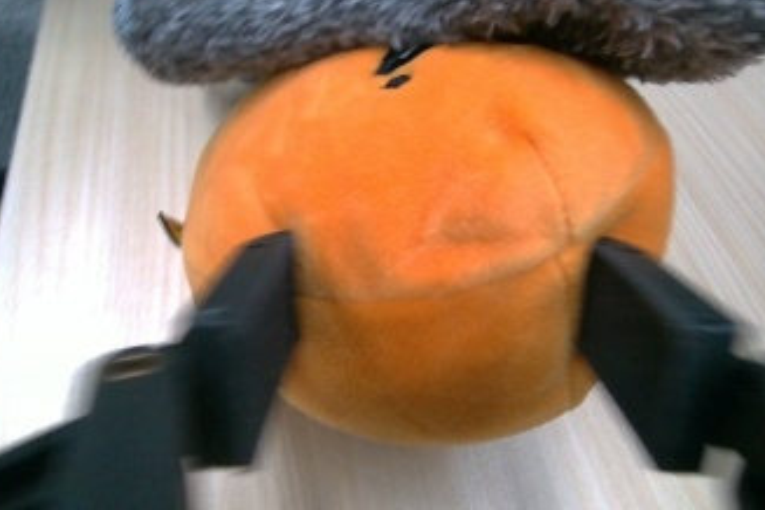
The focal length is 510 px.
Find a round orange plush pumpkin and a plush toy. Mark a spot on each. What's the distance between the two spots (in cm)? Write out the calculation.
Round orange plush pumpkin: pixel (445, 174), depth ≈ 8.2 cm
Plush toy: pixel (443, 141), depth ≈ 8.4 cm
Difference in the image plane ≈ 0.6 cm
Depth difference = 8.4 - 8.2 = 0.2 cm
Straight-line distance = √(difference in the image plane² + depth difference²) = √(0.6² + 0.2²) = 0.6 cm
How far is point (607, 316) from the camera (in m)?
0.079
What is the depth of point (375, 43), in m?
0.114
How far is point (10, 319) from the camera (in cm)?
15.4
